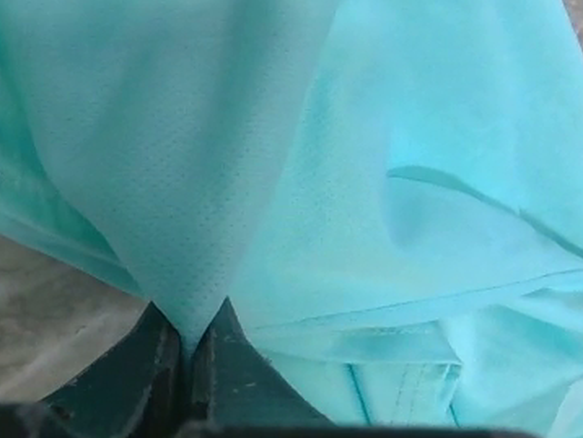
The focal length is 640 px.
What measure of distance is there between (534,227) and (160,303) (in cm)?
18.2

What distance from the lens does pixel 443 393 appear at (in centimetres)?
23.8

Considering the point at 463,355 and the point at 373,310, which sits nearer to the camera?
the point at 373,310

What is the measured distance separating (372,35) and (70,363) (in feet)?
0.46

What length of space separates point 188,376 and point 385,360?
13.5 centimetres

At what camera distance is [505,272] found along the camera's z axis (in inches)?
9.35

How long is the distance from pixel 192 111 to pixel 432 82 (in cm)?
10.6

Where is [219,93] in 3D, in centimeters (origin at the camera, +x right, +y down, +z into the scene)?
(-1.7, -2.9, 14.9)

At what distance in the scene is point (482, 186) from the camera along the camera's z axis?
0.24 metres

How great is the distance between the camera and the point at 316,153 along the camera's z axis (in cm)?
19.0

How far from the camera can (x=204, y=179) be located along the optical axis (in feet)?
0.46

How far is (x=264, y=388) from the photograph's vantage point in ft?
0.28

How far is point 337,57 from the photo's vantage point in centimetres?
19.7

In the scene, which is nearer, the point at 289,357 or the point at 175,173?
the point at 175,173

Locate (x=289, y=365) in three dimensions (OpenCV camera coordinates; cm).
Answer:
(-0.1, 4.8, 21.0)

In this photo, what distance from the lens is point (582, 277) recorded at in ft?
0.86

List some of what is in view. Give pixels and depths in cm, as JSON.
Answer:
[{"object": "cloth", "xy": [276, 88], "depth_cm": 15.4}]

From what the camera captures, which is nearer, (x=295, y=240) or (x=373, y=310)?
(x=295, y=240)
